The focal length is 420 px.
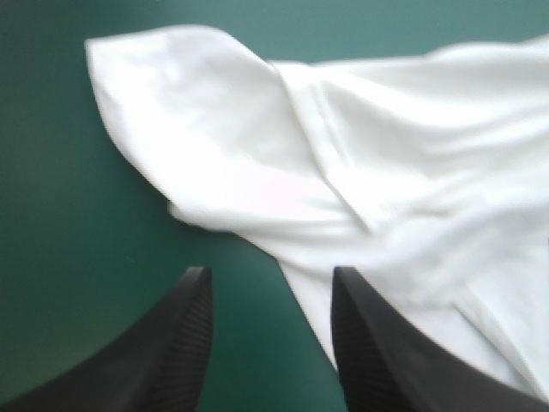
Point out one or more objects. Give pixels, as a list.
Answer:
- T-shirt (343, 154)

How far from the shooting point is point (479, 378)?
68mm

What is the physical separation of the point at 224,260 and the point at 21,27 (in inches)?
9.41

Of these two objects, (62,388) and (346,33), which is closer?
(62,388)

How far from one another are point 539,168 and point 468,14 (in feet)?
0.408

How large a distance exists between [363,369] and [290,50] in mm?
265

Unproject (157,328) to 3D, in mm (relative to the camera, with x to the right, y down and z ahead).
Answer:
(-22, 28, 84)

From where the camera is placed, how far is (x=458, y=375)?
68 millimetres

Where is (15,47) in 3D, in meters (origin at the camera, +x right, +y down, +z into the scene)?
(-0.193, -0.104, 0.324)

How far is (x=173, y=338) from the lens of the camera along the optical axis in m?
0.081

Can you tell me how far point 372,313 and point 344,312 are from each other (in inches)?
0.54

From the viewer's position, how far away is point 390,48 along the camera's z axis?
31.1cm

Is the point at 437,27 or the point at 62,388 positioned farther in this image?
the point at 437,27

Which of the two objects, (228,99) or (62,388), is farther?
(228,99)

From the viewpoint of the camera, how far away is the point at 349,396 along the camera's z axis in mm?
101

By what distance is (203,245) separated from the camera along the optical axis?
28.3cm

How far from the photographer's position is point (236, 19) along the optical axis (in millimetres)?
321

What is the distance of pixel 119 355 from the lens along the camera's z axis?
7.4 centimetres
